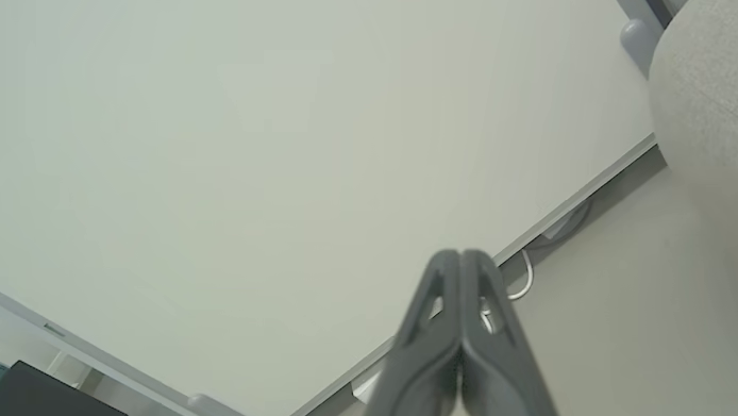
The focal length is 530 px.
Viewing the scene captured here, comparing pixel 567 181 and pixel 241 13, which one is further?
pixel 567 181

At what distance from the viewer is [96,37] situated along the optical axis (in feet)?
2.314

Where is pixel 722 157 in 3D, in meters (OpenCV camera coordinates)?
(0.216, -0.032, 0.290)

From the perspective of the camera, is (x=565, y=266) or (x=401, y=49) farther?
(x=565, y=266)

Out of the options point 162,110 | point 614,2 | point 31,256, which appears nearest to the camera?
point 614,2

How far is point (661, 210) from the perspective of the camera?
2.366 ft

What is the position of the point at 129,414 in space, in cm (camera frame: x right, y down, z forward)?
(-96.0, 83.6, 223.5)

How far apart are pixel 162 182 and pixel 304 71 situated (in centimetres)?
26.4

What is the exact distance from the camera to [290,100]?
0.731 m

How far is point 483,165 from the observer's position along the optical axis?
763mm

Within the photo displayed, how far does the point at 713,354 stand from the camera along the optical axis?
0.520 meters

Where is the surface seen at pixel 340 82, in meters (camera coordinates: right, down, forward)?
(-0.035, -0.165, 0.716)

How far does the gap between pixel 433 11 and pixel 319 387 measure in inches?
27.28

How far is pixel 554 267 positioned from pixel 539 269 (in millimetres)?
30

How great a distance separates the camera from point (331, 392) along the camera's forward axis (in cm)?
99.8

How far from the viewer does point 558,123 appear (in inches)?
28.63

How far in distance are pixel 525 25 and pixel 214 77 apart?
408mm

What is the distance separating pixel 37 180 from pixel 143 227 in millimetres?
145

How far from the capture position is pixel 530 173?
0.767 metres

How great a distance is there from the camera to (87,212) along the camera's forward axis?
826 mm

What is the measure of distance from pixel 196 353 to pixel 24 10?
56.4 centimetres

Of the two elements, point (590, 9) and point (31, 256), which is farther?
point (31, 256)

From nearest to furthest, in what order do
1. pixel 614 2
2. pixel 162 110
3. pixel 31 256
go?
pixel 614 2 → pixel 162 110 → pixel 31 256
